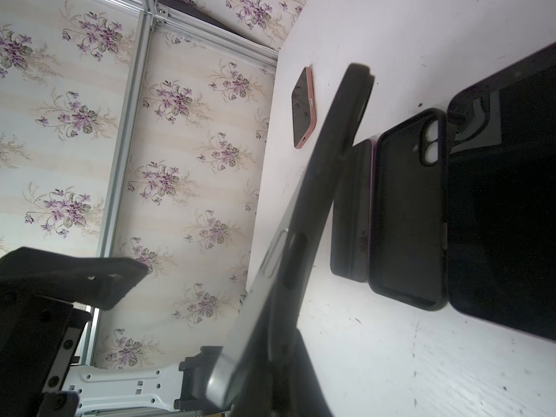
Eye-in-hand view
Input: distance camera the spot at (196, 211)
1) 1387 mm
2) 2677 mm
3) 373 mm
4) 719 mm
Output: 4
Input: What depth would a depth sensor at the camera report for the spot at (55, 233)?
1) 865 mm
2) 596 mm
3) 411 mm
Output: 2
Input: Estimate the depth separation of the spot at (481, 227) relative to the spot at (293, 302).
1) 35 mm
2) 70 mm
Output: 2
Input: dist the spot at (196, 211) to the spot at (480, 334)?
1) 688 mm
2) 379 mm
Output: 1
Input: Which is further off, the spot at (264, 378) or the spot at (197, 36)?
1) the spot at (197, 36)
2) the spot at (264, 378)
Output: 1
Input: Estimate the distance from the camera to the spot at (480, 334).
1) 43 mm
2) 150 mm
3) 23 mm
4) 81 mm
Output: 2
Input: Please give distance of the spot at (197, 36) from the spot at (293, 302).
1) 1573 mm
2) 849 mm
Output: 2
